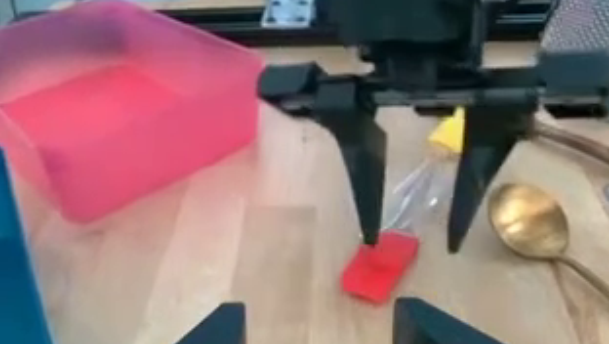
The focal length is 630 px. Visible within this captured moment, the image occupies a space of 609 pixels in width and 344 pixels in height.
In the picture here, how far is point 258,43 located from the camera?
67.0 cm

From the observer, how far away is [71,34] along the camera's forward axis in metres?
0.592

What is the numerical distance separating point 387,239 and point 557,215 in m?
0.099

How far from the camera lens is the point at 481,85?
1.053ft

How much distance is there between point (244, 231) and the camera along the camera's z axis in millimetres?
410

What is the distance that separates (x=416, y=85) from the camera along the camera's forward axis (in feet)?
1.096

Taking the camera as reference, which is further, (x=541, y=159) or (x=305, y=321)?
(x=541, y=159)

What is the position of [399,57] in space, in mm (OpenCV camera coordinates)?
(47, -57, 328)

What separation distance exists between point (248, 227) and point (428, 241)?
0.115 metres

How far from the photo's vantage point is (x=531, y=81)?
310 mm

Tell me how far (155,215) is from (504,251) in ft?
0.743

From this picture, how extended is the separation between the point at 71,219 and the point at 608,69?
0.328 metres

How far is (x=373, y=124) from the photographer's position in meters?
0.355

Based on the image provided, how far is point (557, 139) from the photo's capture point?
0.487 metres

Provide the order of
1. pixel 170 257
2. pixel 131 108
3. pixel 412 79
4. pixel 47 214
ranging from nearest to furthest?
pixel 412 79
pixel 170 257
pixel 47 214
pixel 131 108

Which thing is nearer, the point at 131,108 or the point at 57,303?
the point at 57,303

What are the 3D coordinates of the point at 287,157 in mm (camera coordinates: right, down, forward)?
(-14, -11, 487)

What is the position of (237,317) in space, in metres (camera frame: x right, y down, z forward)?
(-0.011, 0.023, 0.096)

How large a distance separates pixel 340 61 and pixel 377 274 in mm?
308

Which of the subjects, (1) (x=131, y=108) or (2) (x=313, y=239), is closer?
(2) (x=313, y=239)

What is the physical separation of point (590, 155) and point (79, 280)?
1.194ft

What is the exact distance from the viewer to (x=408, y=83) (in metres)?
0.335

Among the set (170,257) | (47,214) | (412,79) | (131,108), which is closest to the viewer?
(412,79)
